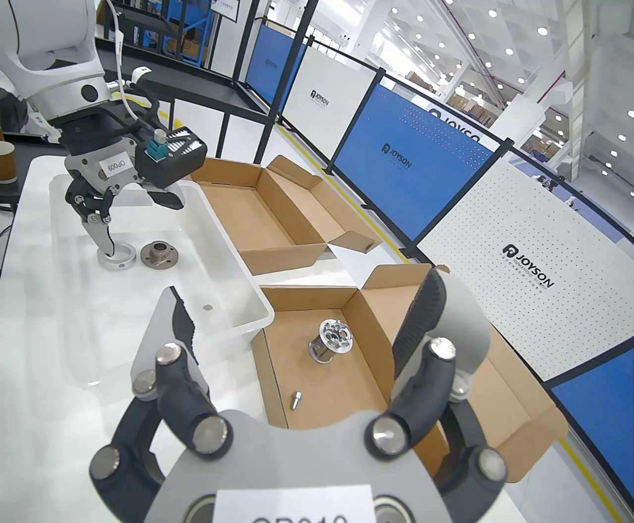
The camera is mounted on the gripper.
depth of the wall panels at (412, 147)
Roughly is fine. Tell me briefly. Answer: Looking through the camera, the wall panels at (412, 147) is about 201 cm away.
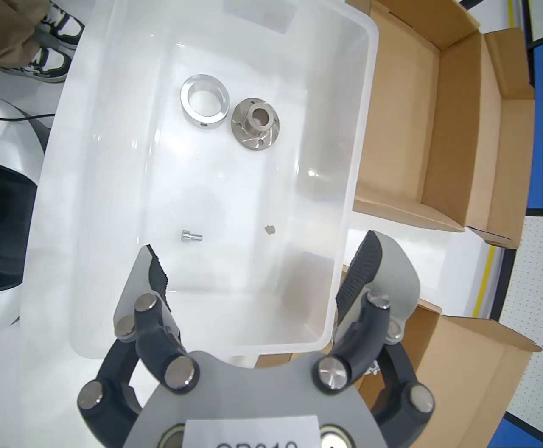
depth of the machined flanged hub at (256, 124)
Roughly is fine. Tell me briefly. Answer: Looking through the camera, the machined flanged hub at (256, 124) is about 22 cm away.
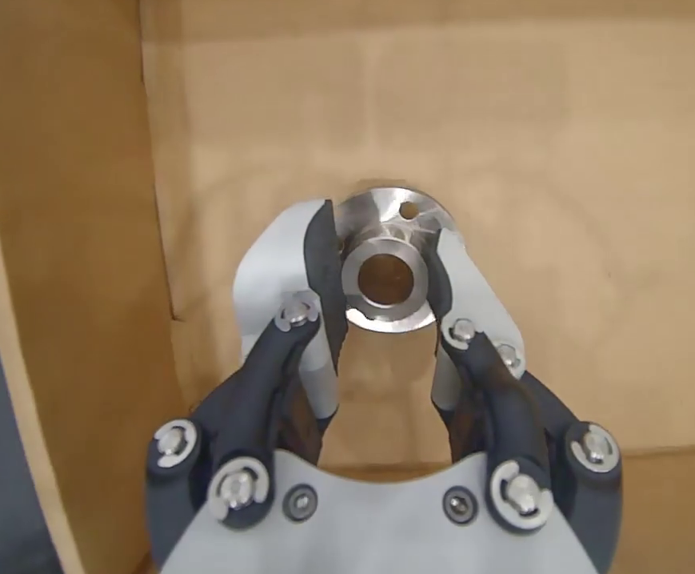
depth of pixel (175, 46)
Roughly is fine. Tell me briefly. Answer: Looking through the camera, pixel (175, 46) is about 14 cm away.
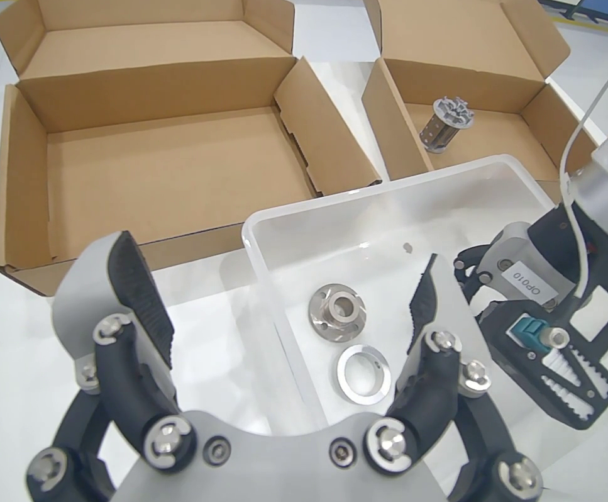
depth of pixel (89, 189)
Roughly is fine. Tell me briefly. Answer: Looking through the camera, pixel (89, 189) is about 30 cm away.
